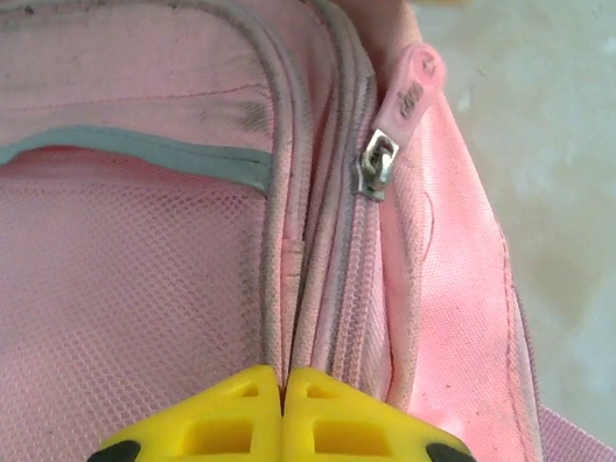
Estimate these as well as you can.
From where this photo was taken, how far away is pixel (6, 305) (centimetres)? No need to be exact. 13 centimetres
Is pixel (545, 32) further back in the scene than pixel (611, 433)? yes
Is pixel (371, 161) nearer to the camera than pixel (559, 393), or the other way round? pixel (371, 161)
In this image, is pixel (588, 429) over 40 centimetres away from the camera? no
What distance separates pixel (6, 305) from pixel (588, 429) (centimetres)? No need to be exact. 19 centimetres
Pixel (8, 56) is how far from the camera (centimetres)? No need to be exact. 15 centimetres
